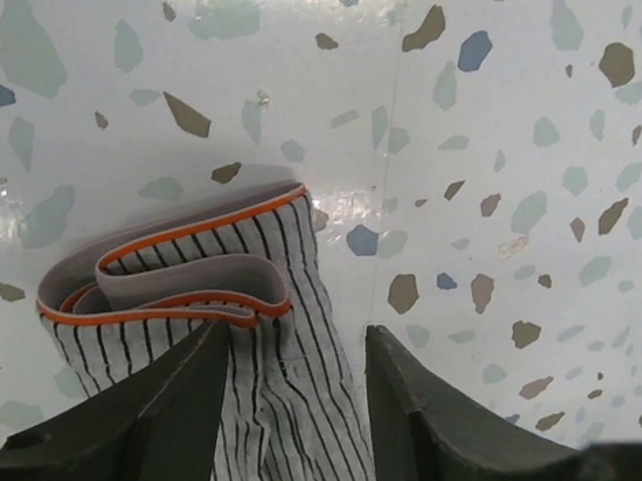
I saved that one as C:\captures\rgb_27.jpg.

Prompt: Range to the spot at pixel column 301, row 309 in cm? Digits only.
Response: 19

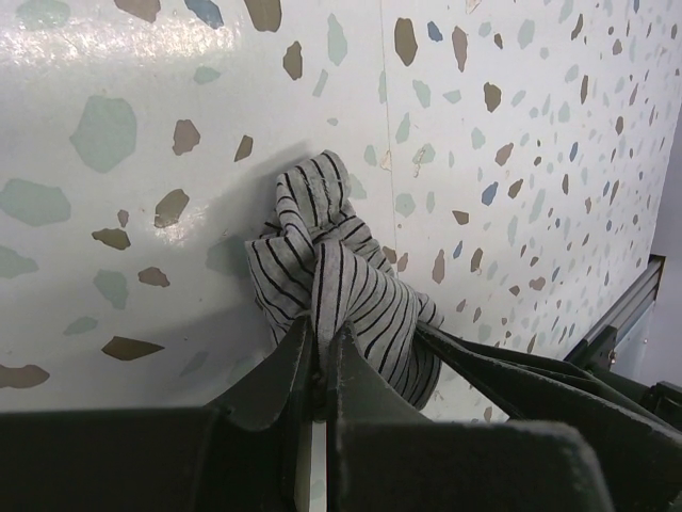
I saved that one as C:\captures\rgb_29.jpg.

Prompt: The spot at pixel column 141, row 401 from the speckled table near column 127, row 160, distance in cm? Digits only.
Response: 8

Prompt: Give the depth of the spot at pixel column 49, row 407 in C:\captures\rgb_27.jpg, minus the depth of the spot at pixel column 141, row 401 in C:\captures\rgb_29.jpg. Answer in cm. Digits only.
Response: 5

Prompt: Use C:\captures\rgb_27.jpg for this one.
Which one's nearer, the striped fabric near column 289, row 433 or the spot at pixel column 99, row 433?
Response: spot at pixel column 99, row 433

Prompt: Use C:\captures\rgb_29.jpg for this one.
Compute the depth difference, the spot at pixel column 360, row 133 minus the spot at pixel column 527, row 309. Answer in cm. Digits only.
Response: -16

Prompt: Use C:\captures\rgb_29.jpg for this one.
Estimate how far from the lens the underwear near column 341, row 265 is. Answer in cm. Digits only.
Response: 14

